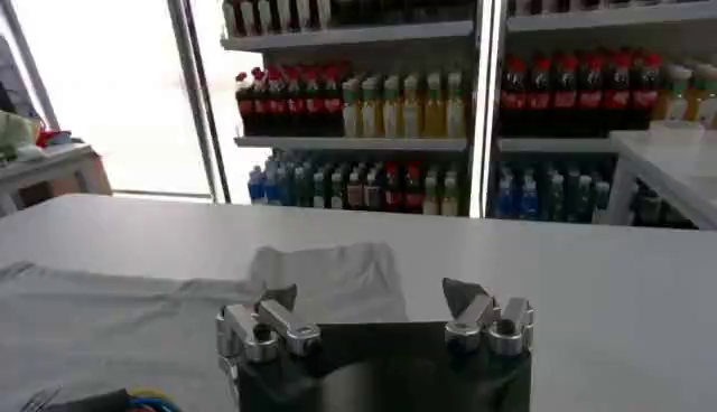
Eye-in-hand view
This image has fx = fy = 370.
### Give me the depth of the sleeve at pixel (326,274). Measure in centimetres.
Somewhere near 44.6 cm.

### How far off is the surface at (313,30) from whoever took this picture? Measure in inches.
50.4 in or so.

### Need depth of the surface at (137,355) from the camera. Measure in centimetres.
Around 34.5 cm.

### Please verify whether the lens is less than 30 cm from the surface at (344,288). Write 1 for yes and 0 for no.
0

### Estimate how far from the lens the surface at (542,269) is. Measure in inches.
Close to 17.0 in.

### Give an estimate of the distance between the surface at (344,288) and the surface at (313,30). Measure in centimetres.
Close to 112.9 cm.

